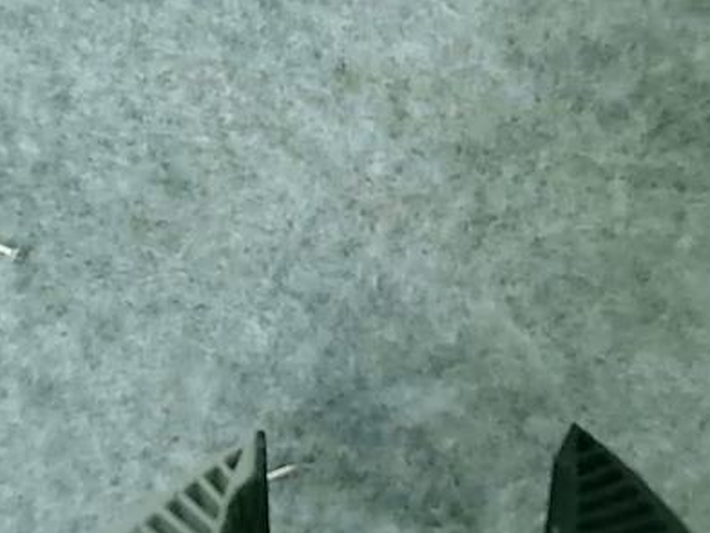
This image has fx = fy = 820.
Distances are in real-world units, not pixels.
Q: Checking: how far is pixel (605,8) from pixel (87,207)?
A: 0.085 meters
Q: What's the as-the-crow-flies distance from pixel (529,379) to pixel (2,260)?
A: 0.083 meters
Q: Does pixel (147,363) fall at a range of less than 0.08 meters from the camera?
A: no
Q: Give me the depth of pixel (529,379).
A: 0.128 meters
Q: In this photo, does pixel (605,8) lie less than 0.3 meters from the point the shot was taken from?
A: yes
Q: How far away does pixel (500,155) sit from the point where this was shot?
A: 0.128 meters
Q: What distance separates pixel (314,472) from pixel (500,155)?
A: 0.057 meters
